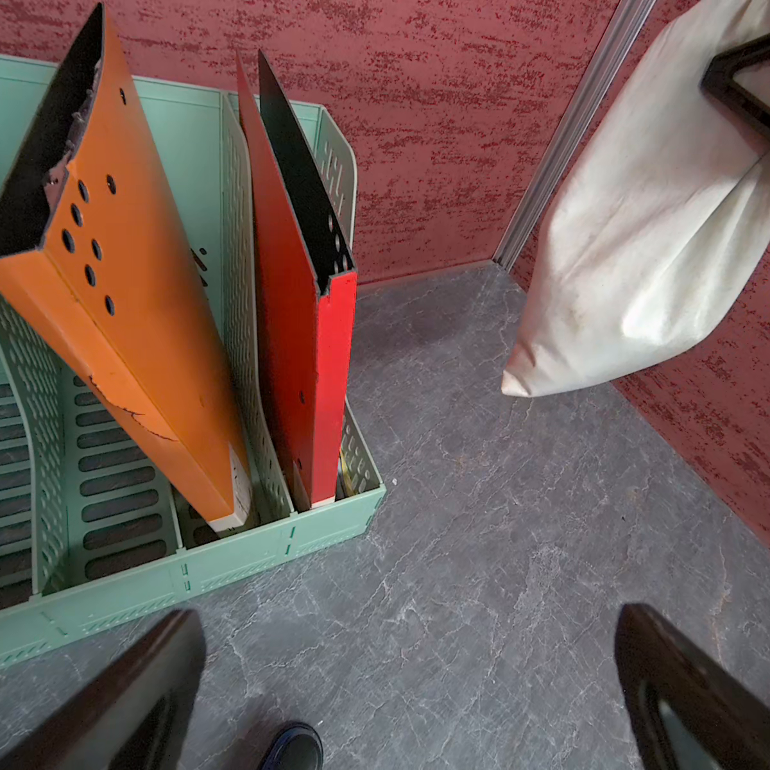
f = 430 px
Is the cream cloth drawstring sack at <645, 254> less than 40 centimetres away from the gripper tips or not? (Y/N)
Y
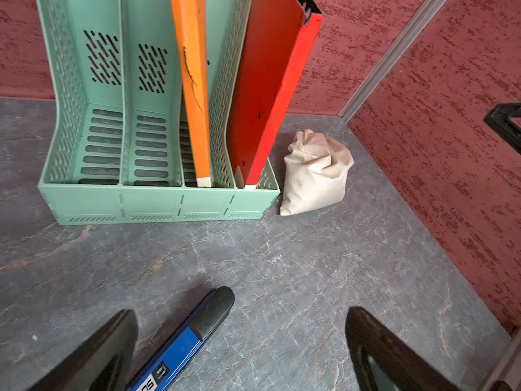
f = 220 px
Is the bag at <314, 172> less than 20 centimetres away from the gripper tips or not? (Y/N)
N
